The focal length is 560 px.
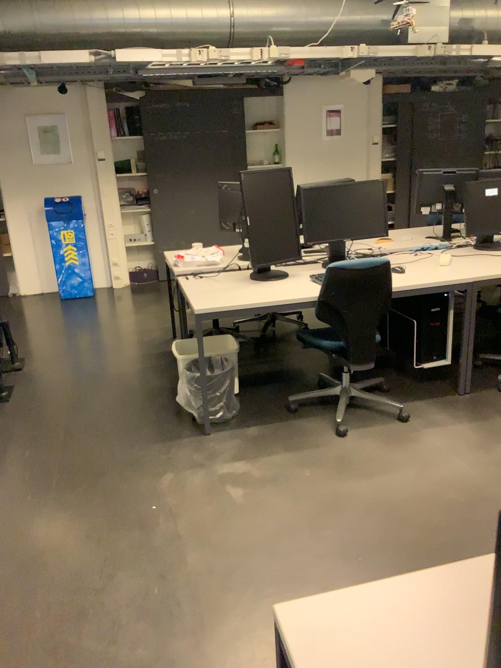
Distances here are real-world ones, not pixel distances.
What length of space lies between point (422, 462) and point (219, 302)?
130 centimetres

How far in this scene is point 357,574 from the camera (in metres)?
2.00

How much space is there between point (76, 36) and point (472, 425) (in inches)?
156

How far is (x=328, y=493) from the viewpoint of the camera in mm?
2502

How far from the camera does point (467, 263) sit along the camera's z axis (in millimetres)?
3508

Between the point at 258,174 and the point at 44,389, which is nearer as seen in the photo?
the point at 258,174

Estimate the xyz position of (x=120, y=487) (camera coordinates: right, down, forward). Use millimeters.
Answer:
(-608, 759, 2617)

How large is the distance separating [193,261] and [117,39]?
6.64 feet

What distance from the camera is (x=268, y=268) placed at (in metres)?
3.50

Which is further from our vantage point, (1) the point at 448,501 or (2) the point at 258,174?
(2) the point at 258,174

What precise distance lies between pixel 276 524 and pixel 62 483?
108 centimetres

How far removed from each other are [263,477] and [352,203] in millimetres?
1826

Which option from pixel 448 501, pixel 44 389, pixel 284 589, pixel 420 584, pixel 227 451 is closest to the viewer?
pixel 420 584

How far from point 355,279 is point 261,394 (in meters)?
1.07

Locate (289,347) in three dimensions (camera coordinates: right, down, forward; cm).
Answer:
(31, 16, 428)

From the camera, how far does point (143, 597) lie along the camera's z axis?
1.97 metres

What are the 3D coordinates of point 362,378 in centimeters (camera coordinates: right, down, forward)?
(74, 34, 365)

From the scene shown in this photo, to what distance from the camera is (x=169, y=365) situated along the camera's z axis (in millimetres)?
4086

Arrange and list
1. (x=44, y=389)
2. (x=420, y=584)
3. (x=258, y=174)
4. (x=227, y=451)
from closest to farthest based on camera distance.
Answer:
1. (x=420, y=584)
2. (x=227, y=451)
3. (x=258, y=174)
4. (x=44, y=389)

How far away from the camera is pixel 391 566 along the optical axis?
2045mm

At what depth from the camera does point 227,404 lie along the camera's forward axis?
3.21 m

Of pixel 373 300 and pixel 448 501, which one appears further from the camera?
pixel 373 300

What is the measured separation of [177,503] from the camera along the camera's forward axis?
8.14 feet
